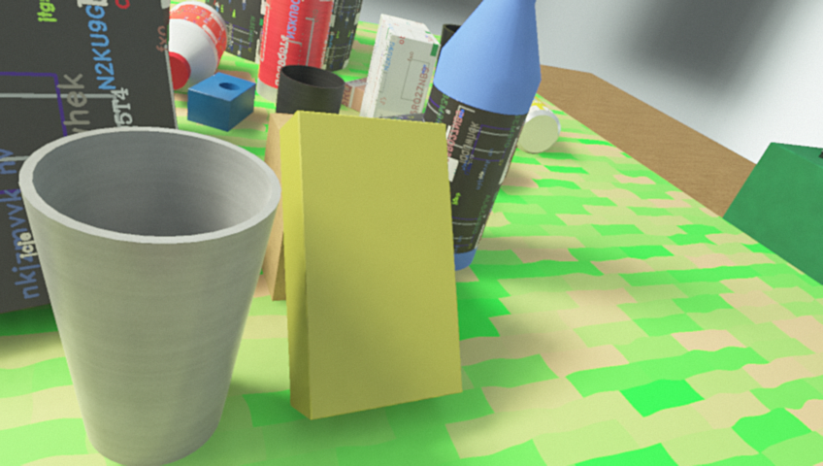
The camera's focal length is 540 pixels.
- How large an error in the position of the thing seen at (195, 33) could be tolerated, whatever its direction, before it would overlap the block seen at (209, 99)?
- 0.2 in
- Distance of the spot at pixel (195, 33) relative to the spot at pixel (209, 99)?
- 3.1 in
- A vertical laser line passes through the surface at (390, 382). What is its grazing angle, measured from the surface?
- 39°
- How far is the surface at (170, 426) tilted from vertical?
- 6°
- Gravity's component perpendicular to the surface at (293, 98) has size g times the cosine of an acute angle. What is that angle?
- 89°
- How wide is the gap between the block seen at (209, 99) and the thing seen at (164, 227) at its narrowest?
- 10.5 in
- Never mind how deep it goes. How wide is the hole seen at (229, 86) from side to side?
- 0.7 in
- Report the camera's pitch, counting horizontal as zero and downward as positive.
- 30°
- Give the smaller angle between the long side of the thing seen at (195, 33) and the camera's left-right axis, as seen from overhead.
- 81°
